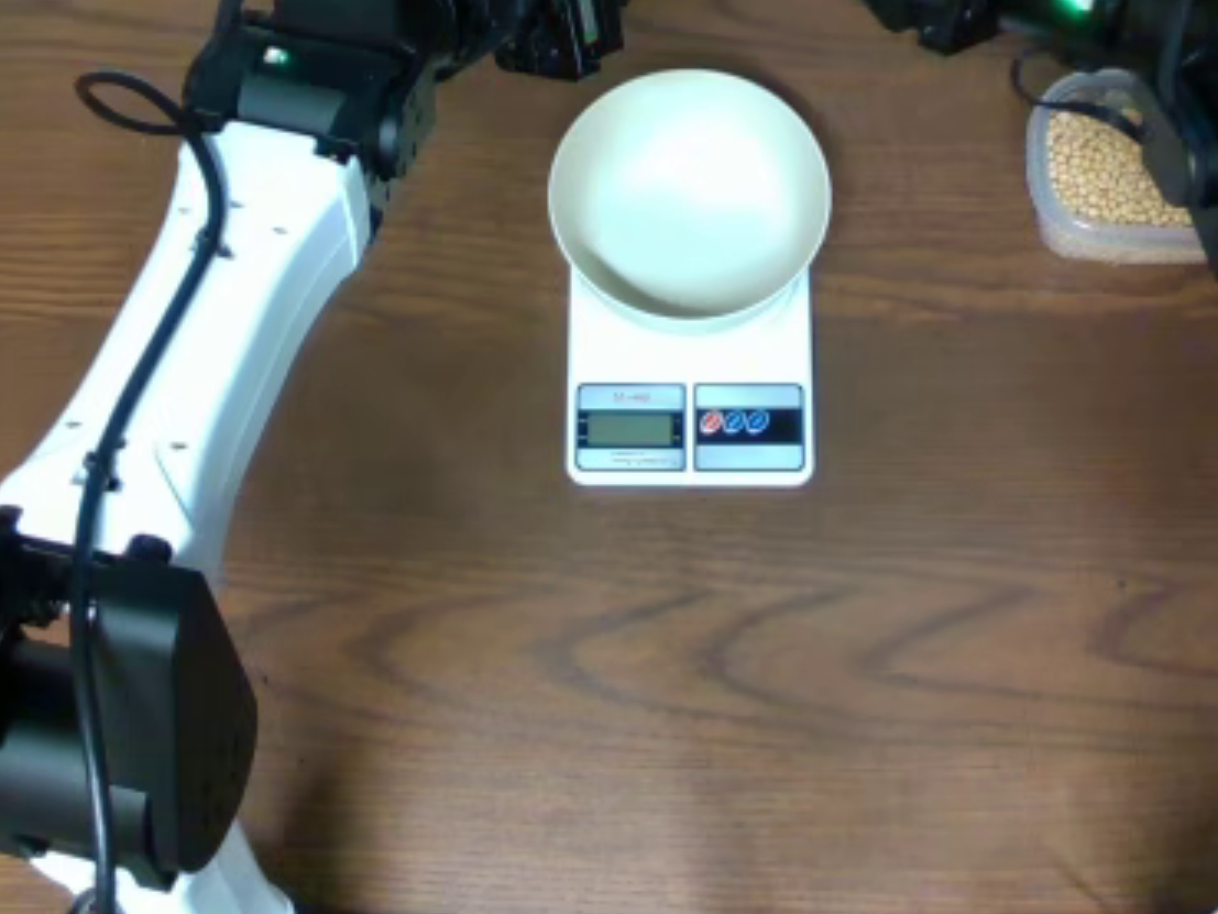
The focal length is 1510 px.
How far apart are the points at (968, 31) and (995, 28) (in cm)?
2.0
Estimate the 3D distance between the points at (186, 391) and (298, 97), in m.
0.13
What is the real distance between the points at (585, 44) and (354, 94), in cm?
15.7
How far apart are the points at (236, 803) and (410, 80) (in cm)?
27.4
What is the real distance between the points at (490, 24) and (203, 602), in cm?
31.1
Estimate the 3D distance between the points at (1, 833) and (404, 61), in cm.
31.3
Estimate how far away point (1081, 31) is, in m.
0.59
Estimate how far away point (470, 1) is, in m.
0.64
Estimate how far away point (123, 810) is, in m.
0.47
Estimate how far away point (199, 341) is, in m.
0.49
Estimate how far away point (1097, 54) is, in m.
0.59
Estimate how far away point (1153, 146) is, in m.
0.54
